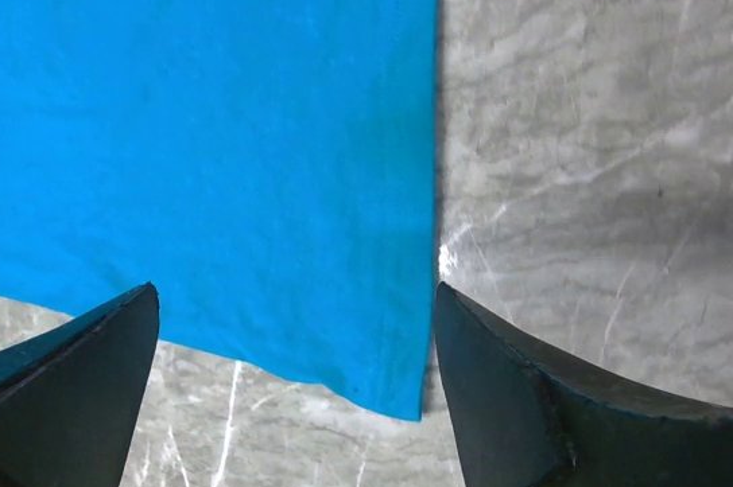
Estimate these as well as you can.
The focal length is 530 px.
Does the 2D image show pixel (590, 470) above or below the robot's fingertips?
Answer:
Below.
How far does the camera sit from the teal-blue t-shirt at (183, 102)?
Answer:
24 cm.
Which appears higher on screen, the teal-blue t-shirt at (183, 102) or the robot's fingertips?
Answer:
The teal-blue t-shirt at (183, 102).
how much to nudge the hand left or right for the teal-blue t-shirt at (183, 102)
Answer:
Left: 5 cm.
